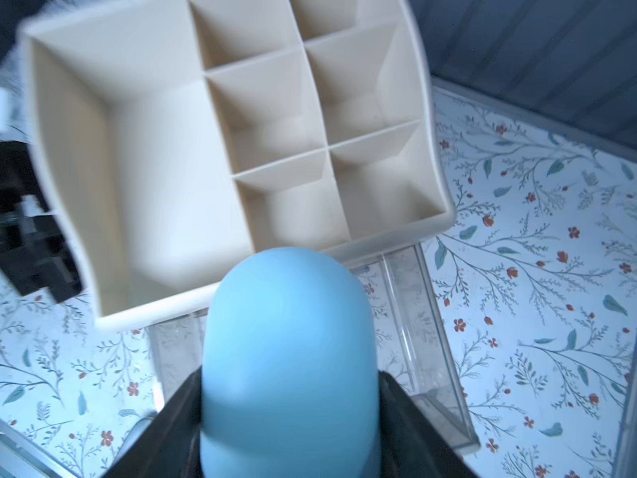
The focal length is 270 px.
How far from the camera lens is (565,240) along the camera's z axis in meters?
0.42

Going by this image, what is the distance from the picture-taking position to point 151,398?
0.35 metres

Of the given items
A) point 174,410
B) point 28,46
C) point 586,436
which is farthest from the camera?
point 586,436

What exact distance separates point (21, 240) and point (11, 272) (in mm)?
25

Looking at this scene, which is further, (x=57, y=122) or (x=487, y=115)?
(x=487, y=115)

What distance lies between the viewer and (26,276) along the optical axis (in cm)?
17.7

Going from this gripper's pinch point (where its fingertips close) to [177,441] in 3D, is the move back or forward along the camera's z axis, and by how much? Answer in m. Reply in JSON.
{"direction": "back", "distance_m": 0.025}

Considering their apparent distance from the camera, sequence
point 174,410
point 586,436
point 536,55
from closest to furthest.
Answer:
point 174,410
point 586,436
point 536,55

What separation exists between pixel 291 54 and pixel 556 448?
507 mm

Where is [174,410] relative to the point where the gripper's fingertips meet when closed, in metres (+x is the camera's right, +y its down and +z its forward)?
(-0.031, -0.006, -0.025)

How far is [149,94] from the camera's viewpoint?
0.20 metres

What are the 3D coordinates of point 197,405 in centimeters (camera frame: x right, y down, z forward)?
(-3.8, 4.9, 8.1)

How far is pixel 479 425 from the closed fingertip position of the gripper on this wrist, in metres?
0.38

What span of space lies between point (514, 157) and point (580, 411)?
32.8 cm

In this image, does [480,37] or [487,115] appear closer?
[480,37]

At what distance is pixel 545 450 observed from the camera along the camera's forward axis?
363 mm

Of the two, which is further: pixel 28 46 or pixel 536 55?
pixel 536 55

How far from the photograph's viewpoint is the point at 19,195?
172mm

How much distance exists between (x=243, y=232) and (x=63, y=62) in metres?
0.16

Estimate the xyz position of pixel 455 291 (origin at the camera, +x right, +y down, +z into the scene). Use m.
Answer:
(0.191, 0.069, 0.398)

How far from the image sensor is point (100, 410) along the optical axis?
0.34 meters

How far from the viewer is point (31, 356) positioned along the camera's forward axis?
353 mm

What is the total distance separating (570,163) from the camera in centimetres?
44.1

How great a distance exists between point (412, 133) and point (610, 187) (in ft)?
1.44

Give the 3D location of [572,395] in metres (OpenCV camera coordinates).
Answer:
(0.322, 0.187, 0.377)

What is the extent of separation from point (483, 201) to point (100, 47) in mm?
474

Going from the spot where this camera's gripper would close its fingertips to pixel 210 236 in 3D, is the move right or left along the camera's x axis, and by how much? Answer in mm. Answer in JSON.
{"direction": "left", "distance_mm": 70}
